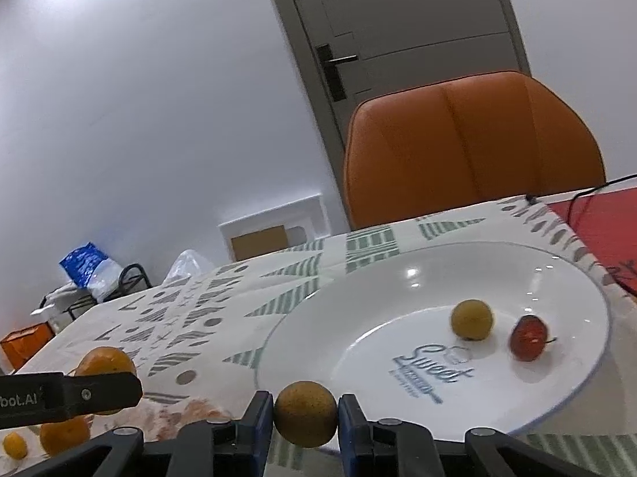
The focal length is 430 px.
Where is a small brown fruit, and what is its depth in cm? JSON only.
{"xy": [305, 413], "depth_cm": 12.5}
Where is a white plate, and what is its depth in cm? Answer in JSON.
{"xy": [579, 380], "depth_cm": 15.6}
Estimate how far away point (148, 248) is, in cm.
193.8
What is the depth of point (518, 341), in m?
0.22
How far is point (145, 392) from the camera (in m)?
0.34
